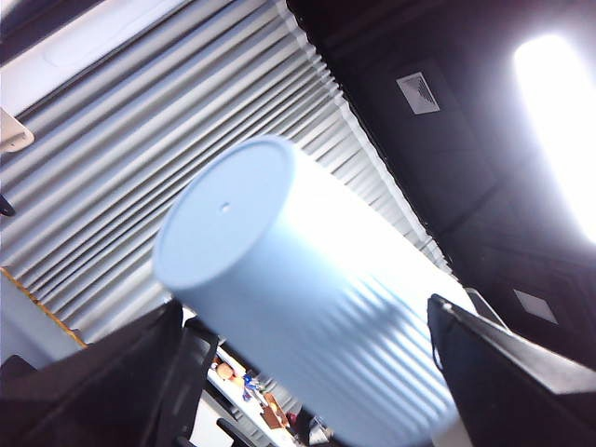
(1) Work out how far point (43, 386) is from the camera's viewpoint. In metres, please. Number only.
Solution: 0.079
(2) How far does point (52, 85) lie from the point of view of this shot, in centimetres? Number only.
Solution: 188.5
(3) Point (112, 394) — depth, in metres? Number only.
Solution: 0.087
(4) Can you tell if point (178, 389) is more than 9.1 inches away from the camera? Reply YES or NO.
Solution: NO
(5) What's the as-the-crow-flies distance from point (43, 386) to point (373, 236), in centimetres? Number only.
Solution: 9.8
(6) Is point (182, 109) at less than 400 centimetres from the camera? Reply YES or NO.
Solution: YES
